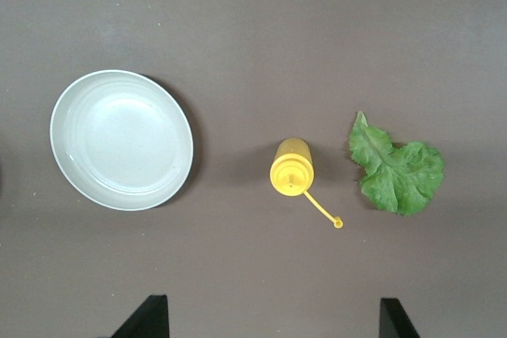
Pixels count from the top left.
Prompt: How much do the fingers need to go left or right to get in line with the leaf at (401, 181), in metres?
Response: Right 0.16 metres.

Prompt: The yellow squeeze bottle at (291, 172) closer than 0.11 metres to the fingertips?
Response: No.

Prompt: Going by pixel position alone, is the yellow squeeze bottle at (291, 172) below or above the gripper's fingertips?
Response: Above.

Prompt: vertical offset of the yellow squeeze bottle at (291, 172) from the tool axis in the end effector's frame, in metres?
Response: Up 0.04 metres.

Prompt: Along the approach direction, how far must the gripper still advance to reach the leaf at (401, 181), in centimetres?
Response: About 37 centimetres.

